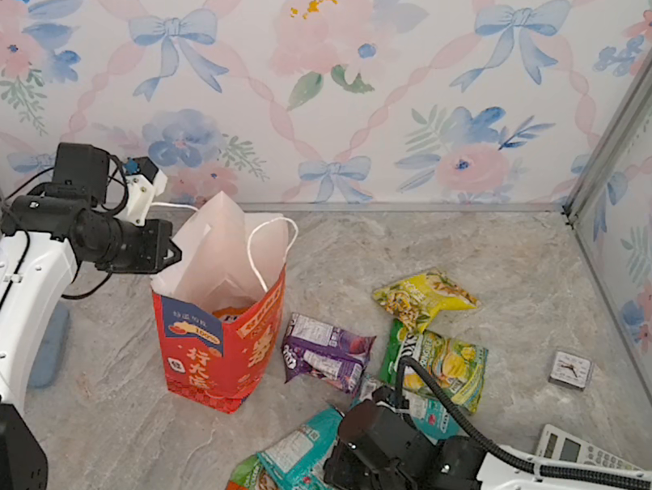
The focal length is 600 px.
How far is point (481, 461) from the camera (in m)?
0.596
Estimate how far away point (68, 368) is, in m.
1.003
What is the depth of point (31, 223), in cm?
58.5
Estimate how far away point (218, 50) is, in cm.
100.6
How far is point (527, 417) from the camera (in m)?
0.951
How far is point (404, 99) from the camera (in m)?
1.081
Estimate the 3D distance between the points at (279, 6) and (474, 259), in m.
0.585
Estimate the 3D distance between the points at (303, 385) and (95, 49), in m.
0.654
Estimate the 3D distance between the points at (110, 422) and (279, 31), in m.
0.681
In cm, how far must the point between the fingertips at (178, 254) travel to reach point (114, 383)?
27.9
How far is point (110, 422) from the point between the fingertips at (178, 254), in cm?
29.9
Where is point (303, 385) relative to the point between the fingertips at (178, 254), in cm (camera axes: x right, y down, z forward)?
18.7, 21.0, 14.1
